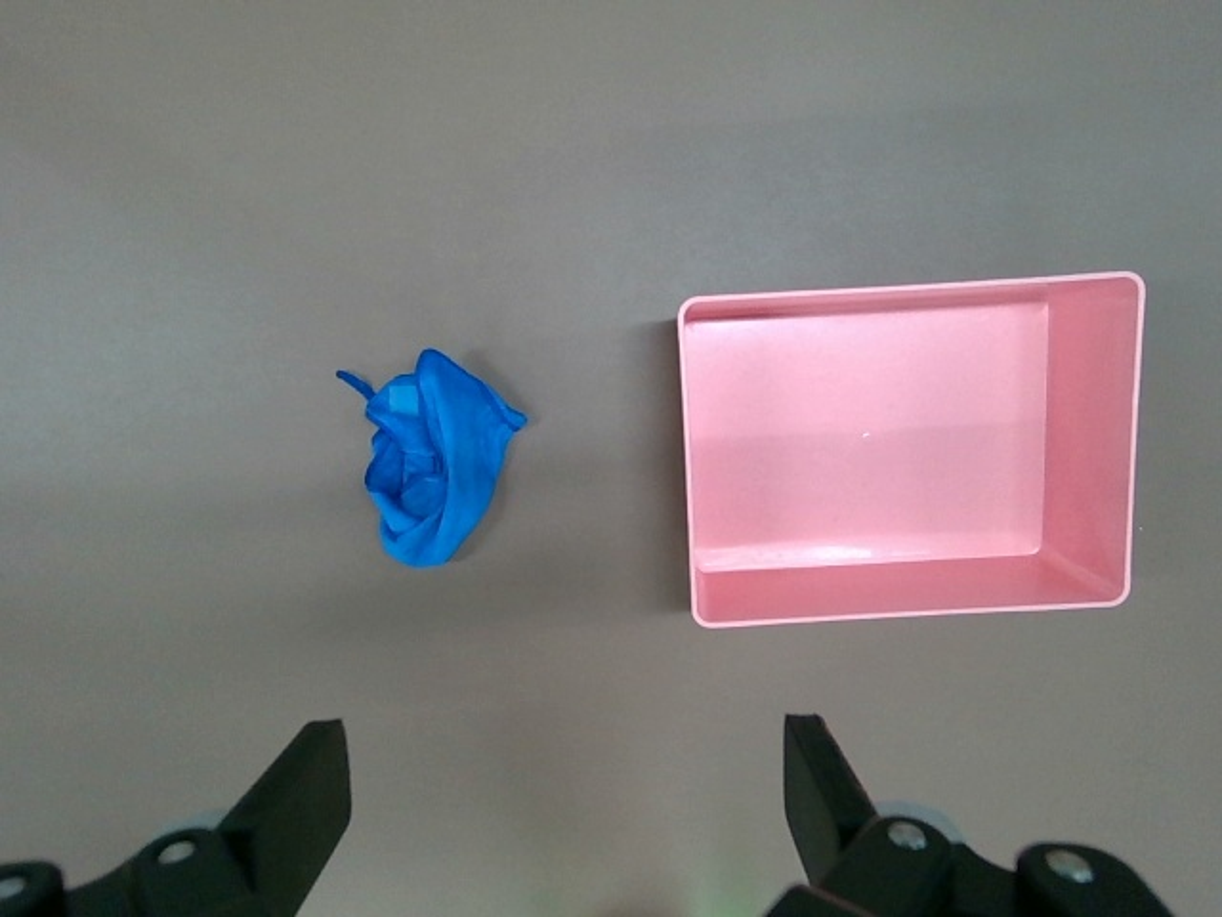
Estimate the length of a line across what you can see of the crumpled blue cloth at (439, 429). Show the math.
Physical span ≈ 15.4 cm
Opposite edges: (420, 354), (467, 535)
Apparent span = √((467 - 420)² + (535 - 354)²) = 187 px
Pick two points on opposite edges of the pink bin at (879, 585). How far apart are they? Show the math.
Physical span ≈ 33.1 cm
Opposite edges: (686, 462), (1134, 439)
Apparent span = √((1134 - 686)² + (462 - 439)²) = 449 px
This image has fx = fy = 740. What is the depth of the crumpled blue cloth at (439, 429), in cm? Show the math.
Depth = focal length · physical span / apparent span = 740 · 15.4 / 187 = 60.9 cm
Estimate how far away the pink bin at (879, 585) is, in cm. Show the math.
Depth = focal length · physical span / apparent span = 740 · 33.1 / 449 = 54.6 cm
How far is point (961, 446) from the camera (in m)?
0.620
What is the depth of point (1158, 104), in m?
0.577
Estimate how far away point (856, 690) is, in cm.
66.0
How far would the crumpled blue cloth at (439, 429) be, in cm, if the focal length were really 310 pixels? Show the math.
Depth = focal length · physical span / apparent span = 310 · 15.4 / 187 = 25.5 cm
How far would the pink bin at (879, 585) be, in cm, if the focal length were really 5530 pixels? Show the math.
Depth = focal length · physical span / apparent span = 5530 · 33.1 / 449 = 407.7 cm
